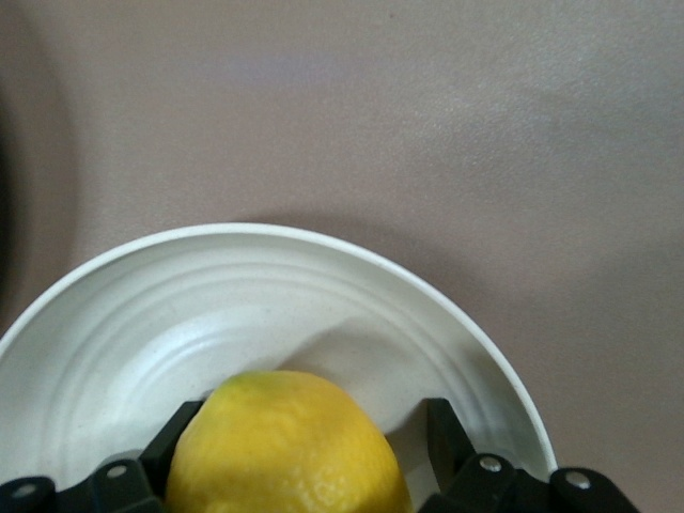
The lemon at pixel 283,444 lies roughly 7.2 cm from the fingertips.
